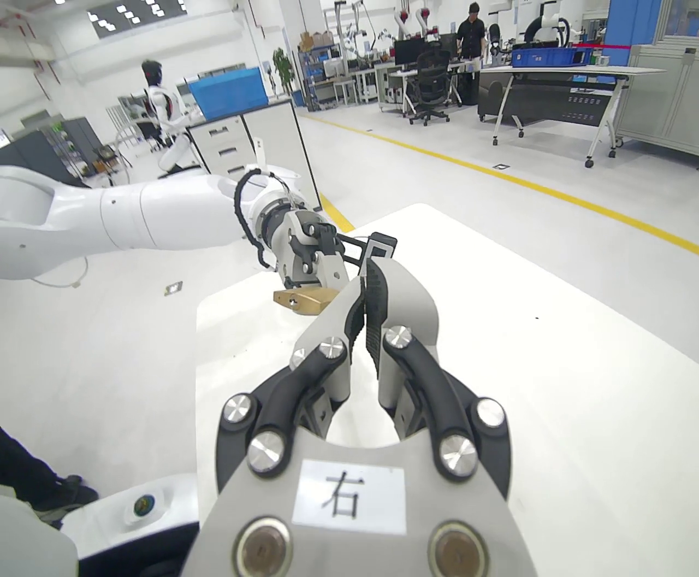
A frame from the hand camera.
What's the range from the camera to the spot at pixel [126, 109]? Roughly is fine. Around 4.6 metres
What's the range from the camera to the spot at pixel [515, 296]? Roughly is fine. Around 0.4 metres
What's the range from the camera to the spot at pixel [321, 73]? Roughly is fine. Around 5.4 metres
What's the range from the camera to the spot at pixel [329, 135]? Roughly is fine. Around 4.6 metres
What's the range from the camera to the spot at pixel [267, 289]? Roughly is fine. Around 0.6 metres
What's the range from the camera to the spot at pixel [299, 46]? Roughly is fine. Around 5.0 metres
